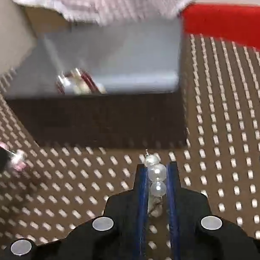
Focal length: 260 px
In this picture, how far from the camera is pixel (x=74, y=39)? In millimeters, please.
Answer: 251 mm from the camera.
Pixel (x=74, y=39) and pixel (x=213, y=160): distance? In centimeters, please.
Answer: ~17.7 cm
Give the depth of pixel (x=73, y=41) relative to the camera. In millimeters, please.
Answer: The camera is 252 mm from pixel (x=73, y=41).
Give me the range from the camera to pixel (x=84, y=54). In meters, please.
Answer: Approximately 0.265 m.
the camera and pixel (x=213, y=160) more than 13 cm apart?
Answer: Yes.
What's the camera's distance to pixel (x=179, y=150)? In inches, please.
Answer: Somewhere near 8.3 in.
